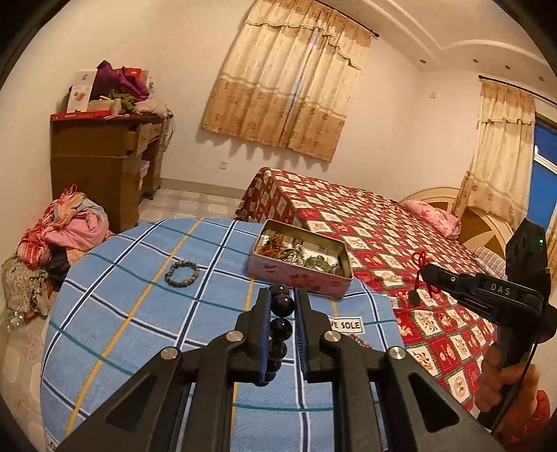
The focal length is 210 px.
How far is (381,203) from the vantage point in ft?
5.33

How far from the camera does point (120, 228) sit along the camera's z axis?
39.87 inches

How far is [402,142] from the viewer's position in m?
2.37

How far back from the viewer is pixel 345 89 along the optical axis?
1.90 meters

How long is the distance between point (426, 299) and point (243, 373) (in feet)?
2.01

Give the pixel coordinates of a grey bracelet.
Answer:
(182, 273)

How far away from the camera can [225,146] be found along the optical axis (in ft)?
6.60

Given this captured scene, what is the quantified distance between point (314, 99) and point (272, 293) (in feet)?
7.77

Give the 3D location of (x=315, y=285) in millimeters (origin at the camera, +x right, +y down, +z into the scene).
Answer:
(65, 84, 392)

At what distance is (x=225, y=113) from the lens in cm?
177.7

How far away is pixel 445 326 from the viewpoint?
399mm

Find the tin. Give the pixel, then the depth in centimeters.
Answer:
[299, 278], 38.8 centimeters

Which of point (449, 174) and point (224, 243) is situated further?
point (449, 174)

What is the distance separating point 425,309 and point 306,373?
1.753 ft

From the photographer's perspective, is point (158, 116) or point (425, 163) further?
point (425, 163)

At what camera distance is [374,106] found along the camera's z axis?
2.09 m

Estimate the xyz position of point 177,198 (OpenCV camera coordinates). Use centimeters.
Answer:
(-102.6, -41.3, 191.3)

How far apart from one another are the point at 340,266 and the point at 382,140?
259.5cm

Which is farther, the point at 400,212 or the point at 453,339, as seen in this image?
the point at 400,212
